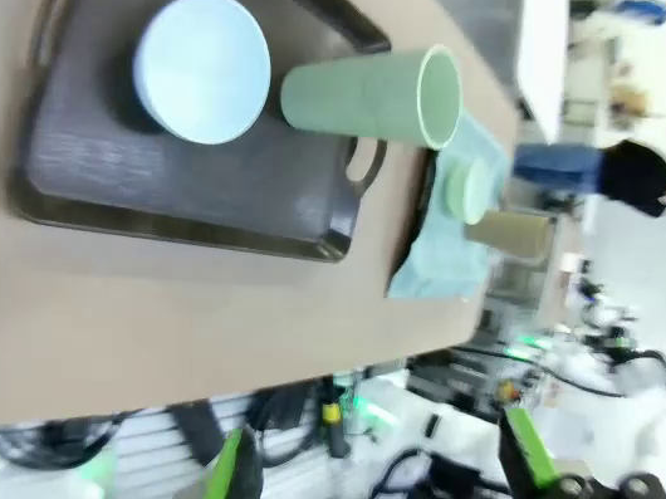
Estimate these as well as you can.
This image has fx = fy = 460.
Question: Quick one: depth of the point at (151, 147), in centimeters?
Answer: 35.1 cm.

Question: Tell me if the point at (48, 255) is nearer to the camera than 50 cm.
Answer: Yes.

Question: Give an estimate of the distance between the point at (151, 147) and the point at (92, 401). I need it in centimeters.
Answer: 22.5 cm.

